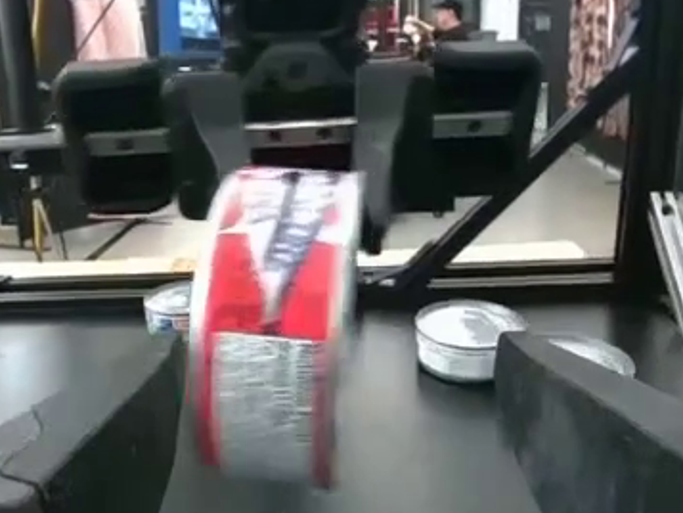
Prompt: Is point [682, 238] nearer than 10in to the camera or not?
Response: no

Prompt: What's nearer the camera in this picture, point [50, 466] or point [565, 14]? Tell me briefly.
Response: Of point [50, 466] and point [565, 14], the one in front from the camera's view is point [50, 466].

Prompt: How far off is point [682, 238] from point [484, 165]? Give it in inches. Tell me briefly.
Response: The Euclidean distance from point [484, 165] to point [682, 238] measures 15.5in.

